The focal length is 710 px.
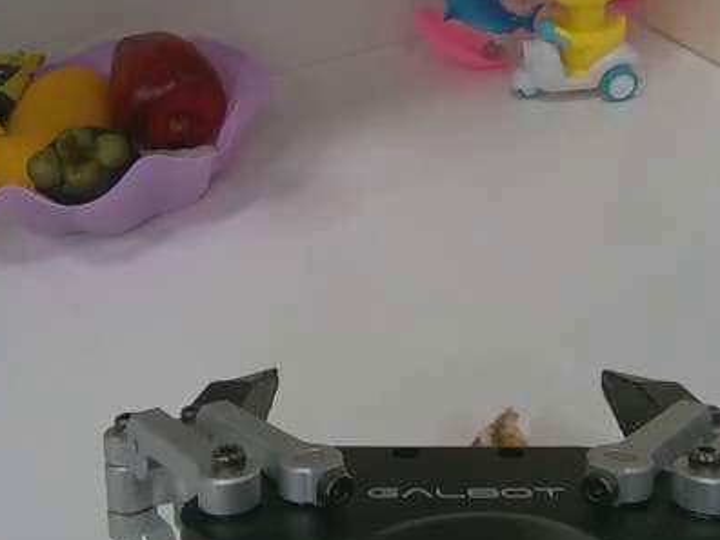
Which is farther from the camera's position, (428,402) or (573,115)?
(573,115)

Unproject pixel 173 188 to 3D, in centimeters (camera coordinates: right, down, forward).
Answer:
(-11.1, -5.0, 43.2)

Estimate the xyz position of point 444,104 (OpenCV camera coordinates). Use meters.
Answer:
(0.063, -0.124, 0.522)

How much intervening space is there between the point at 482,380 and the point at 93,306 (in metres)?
0.21

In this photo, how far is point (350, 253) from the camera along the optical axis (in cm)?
40.4

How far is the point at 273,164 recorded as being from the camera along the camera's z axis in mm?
485

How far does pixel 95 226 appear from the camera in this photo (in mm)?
426

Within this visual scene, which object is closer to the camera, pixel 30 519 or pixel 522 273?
pixel 30 519

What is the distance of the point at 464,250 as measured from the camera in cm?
39.4

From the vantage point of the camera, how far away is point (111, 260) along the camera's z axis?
426 millimetres

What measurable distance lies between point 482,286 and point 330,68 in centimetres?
29.9

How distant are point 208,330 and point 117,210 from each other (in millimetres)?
100

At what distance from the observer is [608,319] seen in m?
0.34

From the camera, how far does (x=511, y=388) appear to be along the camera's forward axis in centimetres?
31.7

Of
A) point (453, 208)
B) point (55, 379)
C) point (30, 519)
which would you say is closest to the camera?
point (30, 519)

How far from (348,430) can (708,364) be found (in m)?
0.16

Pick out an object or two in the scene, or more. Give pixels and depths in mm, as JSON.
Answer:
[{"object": "duck toy", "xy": [570, 35], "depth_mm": 474}, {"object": "purple fruit bowl", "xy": [90, 153], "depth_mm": 420}]

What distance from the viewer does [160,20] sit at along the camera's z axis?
1.797 feet
